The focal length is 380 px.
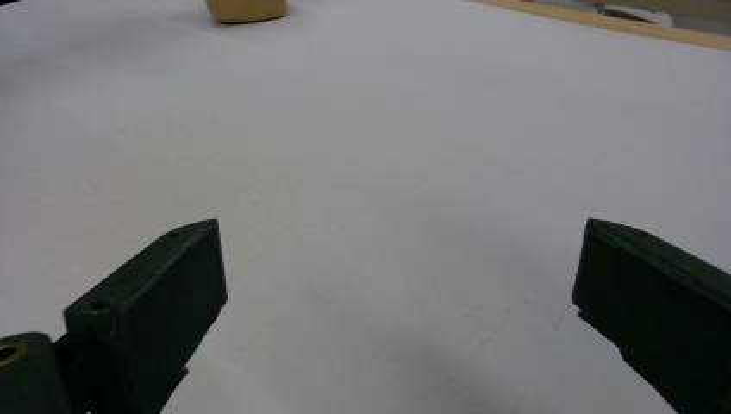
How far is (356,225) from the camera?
0.185m

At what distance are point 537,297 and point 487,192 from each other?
63mm

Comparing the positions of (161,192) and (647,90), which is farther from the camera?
(647,90)

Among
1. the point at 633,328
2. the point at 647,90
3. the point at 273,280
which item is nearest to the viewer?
the point at 633,328

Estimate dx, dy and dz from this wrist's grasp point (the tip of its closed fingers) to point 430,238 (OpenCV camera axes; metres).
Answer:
(0.022, 0.009, 0.065)

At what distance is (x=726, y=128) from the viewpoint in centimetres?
22.9

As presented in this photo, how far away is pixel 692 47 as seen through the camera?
1.004 ft

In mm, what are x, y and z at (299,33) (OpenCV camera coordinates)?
(-61, -161, 348)

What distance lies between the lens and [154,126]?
0.820 feet

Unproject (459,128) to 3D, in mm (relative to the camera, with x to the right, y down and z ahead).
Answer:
(60, -50, 238)

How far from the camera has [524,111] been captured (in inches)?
9.79

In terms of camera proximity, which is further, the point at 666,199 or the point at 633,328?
the point at 666,199

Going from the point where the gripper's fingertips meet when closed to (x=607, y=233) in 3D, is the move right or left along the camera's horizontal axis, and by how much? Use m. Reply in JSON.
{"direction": "right", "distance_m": 0.043}

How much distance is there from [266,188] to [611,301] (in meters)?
0.167

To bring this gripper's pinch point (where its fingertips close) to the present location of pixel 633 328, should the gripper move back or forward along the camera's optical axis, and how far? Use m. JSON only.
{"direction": "back", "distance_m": 0.038}

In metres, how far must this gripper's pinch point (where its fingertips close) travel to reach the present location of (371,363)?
0.058

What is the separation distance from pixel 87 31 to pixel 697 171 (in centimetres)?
51.0

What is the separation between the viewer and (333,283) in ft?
0.533

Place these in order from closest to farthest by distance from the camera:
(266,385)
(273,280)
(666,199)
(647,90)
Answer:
(266,385) → (273,280) → (666,199) → (647,90)

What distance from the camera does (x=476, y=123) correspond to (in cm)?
24.1

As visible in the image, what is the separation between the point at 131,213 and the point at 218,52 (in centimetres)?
18.9

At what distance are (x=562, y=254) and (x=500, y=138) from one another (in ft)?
0.286

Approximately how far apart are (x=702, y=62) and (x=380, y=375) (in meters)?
0.343

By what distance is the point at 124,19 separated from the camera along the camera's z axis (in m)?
0.387

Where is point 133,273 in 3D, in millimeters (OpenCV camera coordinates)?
(-42, 12, 68)

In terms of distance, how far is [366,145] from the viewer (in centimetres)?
22.9
